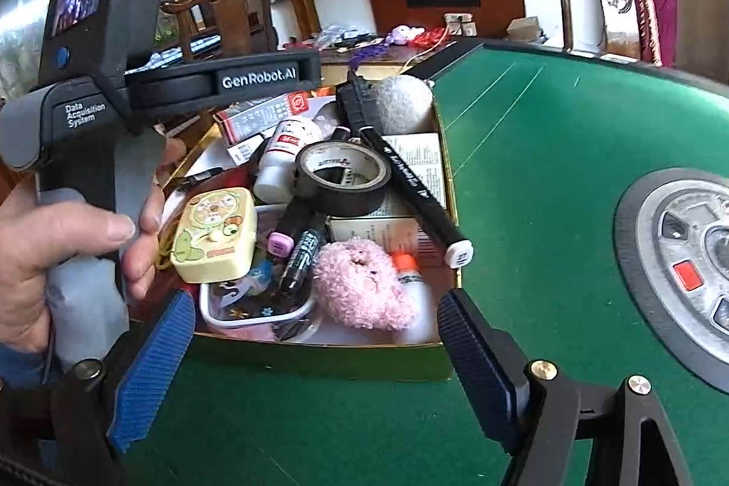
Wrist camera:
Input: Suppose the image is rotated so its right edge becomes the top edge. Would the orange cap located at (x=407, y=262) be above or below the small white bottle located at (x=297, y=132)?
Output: Above
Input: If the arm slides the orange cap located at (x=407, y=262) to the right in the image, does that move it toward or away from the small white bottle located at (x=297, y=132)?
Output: Away from
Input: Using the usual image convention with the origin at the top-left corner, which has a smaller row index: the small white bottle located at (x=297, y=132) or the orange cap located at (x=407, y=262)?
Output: The small white bottle
